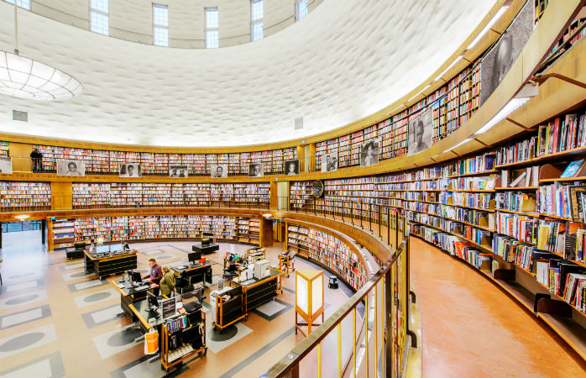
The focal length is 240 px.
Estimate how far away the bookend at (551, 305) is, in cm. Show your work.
Endpoints: (535, 303), (573, 309)
Physical span ≈ 35.4 cm
Span in the image = √((573 − 535)² + (309 − 303)²) = 38 px
Distance from the camera = focal length × physical span / span in the image = 240 × 35.4 / 38 = 223.6 cm
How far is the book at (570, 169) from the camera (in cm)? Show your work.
Endpoints: (560, 177), (584, 159)
Physical span ≈ 25.5 cm
Span in the image = √((584 − 560)² + (177 − 159)²) = 30 px
Distance from the camera = focal length × physical span / span in the image = 240 × 25.5 / 30 = 204.0 cm
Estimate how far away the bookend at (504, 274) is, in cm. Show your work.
Endpoints: (492, 274), (515, 275)
Physical span ≈ 29.2 cm
Span in the image = √((515 − 492)² + (275 − 274)²) = 23 px
Distance from the camera = focal length × physical span / span in the image = 240 × 29.2 / 23 = 304.7 cm
